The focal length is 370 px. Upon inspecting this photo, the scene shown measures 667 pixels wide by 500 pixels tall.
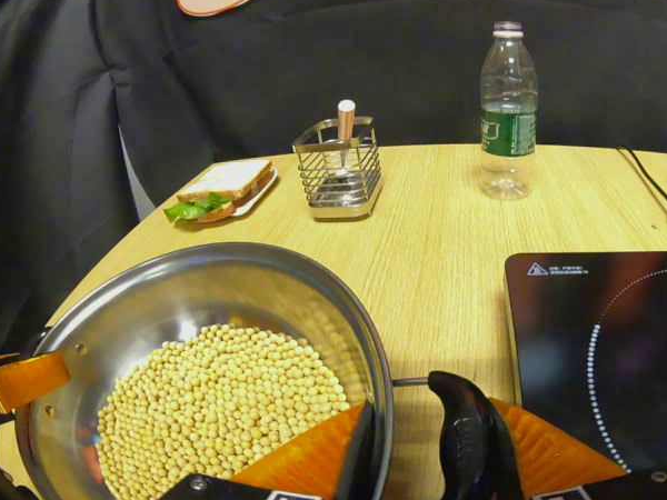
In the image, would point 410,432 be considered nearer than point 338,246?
Yes

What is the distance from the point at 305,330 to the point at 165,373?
13.4 cm

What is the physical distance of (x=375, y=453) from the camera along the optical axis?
0.109 m

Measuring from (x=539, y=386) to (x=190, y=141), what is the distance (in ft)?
2.785

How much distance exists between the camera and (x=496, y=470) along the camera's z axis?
0.082m

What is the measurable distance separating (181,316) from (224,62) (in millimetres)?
609

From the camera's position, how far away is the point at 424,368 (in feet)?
0.742

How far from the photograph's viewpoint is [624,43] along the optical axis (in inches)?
13.58

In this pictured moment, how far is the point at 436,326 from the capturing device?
0.839 ft

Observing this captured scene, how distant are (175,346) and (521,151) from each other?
1.330 feet

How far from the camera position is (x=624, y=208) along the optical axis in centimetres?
31.0

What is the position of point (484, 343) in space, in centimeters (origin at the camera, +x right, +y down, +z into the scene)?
(10.4, 7.7, 22.8)

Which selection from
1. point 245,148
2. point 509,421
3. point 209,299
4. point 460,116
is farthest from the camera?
point 245,148

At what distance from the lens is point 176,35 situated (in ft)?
1.904

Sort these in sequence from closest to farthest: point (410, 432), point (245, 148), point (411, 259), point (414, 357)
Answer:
point (410, 432) → point (414, 357) → point (411, 259) → point (245, 148)

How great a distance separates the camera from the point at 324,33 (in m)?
0.545

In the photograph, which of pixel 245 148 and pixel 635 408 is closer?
pixel 635 408

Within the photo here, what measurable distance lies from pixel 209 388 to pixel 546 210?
38.9 centimetres

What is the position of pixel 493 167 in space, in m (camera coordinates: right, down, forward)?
(0.177, -0.109, 0.363)

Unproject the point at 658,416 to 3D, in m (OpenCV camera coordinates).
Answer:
(0.151, 0.097, 0.099)

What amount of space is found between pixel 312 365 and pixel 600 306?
19.2 cm

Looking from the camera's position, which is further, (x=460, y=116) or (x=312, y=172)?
(x=460, y=116)

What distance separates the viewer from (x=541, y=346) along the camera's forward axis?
16.1 cm
